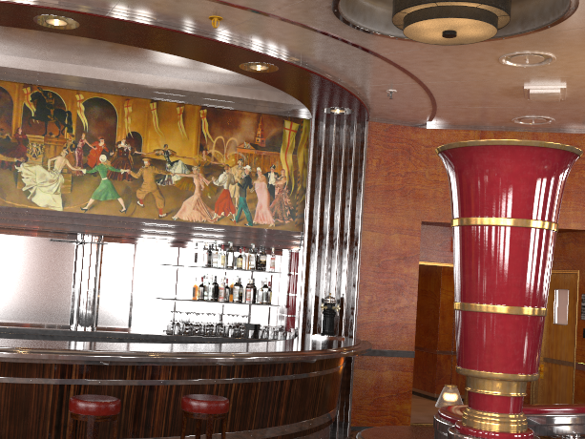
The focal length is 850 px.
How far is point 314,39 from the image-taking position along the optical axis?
6919 millimetres

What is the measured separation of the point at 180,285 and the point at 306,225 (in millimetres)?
1602

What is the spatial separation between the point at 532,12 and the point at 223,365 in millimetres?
3568

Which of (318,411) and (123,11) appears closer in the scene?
(123,11)

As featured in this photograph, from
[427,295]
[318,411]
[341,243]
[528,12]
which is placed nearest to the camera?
[528,12]

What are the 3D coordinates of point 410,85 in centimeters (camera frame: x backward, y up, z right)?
(-830, 130, 114)

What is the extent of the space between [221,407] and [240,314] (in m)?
3.81

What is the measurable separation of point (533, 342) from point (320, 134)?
7729 millimetres

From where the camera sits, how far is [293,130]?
32.5ft

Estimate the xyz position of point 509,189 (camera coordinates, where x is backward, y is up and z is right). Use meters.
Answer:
(-2.24, 0.08, 0.56)

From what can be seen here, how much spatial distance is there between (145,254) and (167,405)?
3237 millimetres

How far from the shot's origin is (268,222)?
9738 millimetres

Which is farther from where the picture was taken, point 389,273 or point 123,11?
point 389,273

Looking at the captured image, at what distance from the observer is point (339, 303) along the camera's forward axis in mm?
9449

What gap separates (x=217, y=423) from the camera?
6.76 metres

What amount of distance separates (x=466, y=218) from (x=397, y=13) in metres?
3.89

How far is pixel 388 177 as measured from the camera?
9.97 m

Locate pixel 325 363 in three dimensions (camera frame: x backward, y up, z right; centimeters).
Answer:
(-804, -136, 31)

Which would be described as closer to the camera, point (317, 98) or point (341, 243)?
point (317, 98)

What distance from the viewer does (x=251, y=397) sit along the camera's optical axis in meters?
7.01

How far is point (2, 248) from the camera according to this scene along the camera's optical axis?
888 centimetres

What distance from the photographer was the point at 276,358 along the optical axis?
6.81 meters

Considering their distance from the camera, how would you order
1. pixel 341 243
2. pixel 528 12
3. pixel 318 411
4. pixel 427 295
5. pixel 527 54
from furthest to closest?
pixel 427 295 → pixel 341 243 → pixel 318 411 → pixel 527 54 → pixel 528 12
